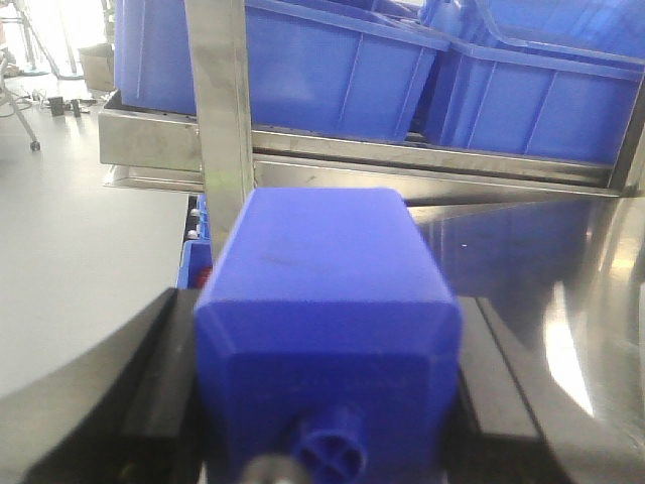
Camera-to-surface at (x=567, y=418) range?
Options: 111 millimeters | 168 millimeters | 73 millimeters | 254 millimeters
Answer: 73 millimeters
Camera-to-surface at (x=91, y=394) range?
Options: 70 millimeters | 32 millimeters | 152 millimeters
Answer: 70 millimeters
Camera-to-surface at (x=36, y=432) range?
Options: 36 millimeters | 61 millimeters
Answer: 61 millimeters
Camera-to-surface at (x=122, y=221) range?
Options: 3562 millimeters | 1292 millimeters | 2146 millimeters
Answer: 2146 millimeters
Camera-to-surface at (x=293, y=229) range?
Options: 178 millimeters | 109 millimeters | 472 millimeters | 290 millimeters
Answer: 109 millimeters
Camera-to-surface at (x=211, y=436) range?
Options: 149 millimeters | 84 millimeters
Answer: 84 millimeters
